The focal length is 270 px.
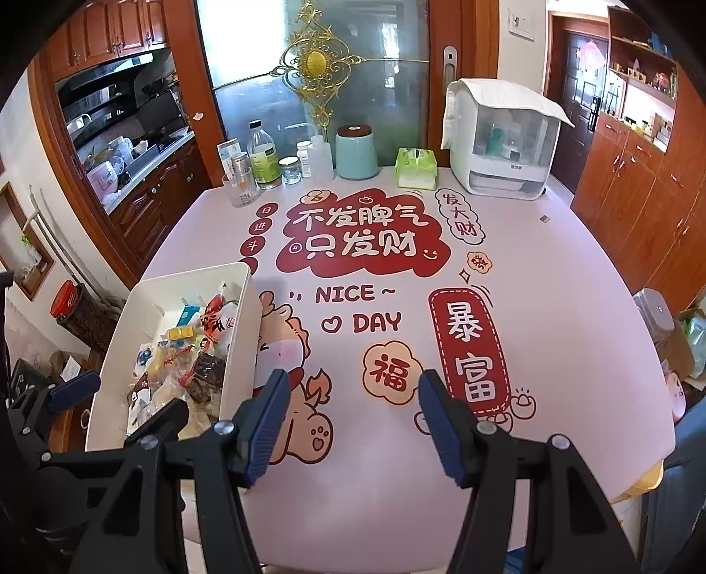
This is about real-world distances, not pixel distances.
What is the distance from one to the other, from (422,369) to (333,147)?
1.992ft

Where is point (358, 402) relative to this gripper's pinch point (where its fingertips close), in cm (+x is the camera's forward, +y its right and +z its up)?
(18.5, 0.4, -8.4)

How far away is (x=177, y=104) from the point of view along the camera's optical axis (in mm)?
1295

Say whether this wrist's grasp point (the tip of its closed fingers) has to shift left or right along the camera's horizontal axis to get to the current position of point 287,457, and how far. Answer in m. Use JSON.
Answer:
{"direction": "left", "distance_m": 0.079}

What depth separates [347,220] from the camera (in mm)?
537

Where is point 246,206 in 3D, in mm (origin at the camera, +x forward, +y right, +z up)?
(618, -274, 248)

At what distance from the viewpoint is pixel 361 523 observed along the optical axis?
0.22 m

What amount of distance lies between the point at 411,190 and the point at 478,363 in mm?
451

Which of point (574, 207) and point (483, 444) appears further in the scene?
point (574, 207)

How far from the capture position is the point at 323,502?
24.1cm

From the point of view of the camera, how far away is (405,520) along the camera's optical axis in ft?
0.73

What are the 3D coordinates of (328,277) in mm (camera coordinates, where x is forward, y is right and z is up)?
(441, -41, 43)

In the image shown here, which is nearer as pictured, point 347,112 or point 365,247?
point 365,247

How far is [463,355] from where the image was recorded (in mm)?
340

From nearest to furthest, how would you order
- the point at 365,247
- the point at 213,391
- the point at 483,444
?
1. the point at 483,444
2. the point at 213,391
3. the point at 365,247

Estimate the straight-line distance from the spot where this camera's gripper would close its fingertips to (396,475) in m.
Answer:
0.21

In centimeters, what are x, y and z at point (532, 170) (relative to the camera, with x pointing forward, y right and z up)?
(48.6, 42.9, 32.2)

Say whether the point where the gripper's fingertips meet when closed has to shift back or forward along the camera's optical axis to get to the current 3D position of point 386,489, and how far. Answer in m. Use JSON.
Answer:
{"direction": "forward", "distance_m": 0.118}

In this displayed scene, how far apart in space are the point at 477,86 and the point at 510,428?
2.022ft

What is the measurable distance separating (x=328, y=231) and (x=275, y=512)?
0.48 meters

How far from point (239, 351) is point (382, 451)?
0.662 feet

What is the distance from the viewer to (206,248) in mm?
528

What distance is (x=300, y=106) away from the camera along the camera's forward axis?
0.58 metres

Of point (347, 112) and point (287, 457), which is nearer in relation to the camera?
point (287, 457)

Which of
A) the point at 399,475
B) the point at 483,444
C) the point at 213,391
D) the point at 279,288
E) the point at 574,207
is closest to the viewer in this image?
the point at 483,444

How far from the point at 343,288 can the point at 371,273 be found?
0.06 m

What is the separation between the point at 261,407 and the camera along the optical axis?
0.307 feet
